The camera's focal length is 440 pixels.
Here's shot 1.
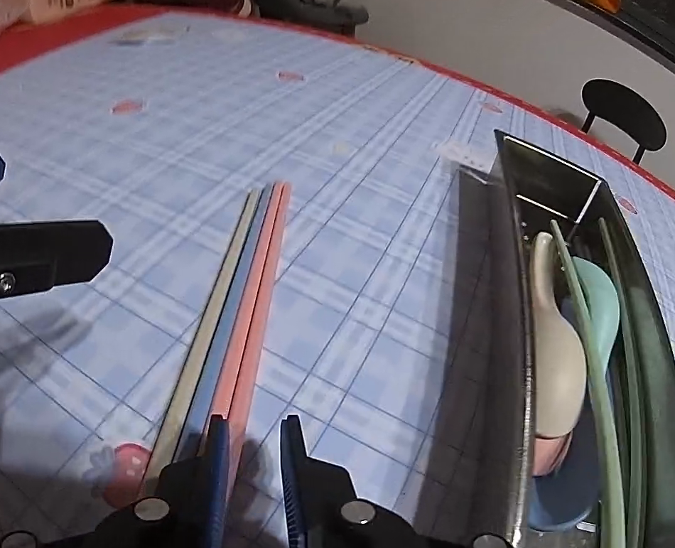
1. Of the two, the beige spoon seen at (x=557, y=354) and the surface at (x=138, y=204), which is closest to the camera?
The beige spoon seen at (x=557, y=354).
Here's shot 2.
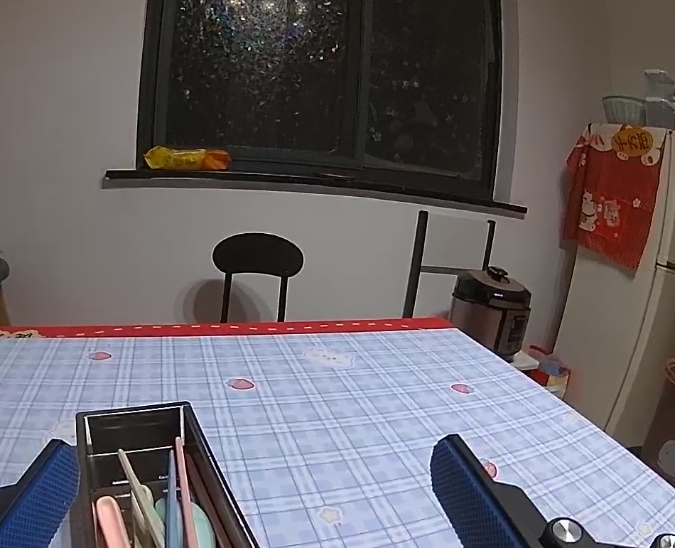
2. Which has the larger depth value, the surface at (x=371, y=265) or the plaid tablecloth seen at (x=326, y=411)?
The surface at (x=371, y=265).
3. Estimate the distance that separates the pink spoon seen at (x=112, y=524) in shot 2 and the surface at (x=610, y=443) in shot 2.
Approx. 0.508 m.
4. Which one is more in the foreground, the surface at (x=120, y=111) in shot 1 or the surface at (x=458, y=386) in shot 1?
The surface at (x=458, y=386) in shot 1.
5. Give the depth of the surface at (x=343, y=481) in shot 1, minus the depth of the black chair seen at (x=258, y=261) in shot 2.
-1.092 m.
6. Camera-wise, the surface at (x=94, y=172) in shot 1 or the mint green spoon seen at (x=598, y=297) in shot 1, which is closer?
The mint green spoon seen at (x=598, y=297) in shot 1.
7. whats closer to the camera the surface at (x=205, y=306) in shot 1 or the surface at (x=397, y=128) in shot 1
The surface at (x=205, y=306) in shot 1.
